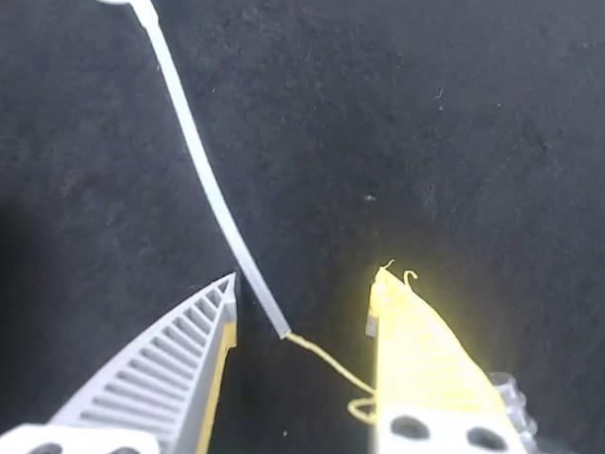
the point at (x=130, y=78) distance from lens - 0.145 m
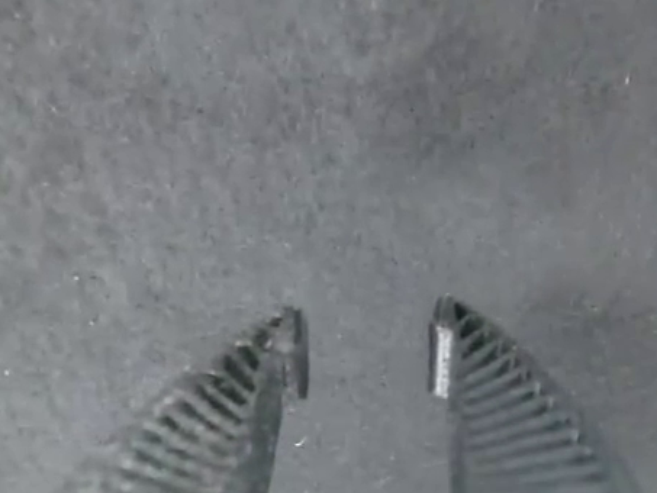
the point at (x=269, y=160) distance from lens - 0.150 m
